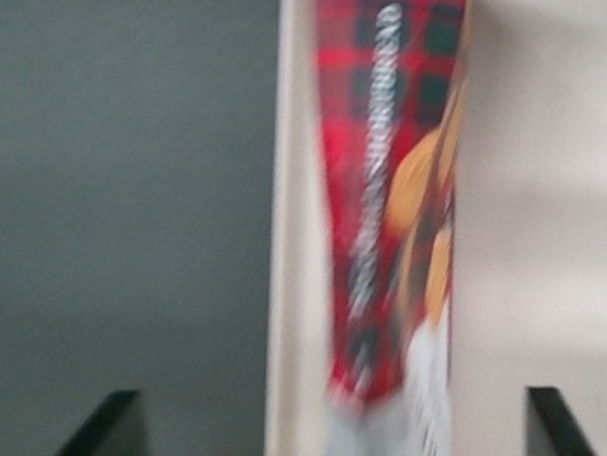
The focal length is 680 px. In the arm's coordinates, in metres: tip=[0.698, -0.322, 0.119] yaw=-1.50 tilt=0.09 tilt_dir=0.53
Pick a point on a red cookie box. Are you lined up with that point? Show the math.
Red cookie box: at (393, 171)
Going straight down, the gripper lands at: (332, 390)
Error right in the image ~ 0.015 m
Error up in the image ~ 0.055 m
Image right, in the arm's axes = (cos(yaw), sin(yaw)) = (cos(-1.50), sin(-1.50)) = (0.071, -0.997)
Image up, in the arm's axes = (-sin(yaw), cos(yaw)) = (0.997, 0.071)
Move = error right * image right + error up * image up = 0.015 * (0.071, -0.997) + 0.055 * (0.997, 0.071) = (0.056, -0.011) m
Target = tip + move = (0.698, -0.322) + (0.056, -0.011) = (0.754, -0.333) m
Length of the move = sqrt(0.056**2 + (-0.011)**2) = 0.057 m
Lined up (within 0.02 m)? 0.057 >= 0.02, so no
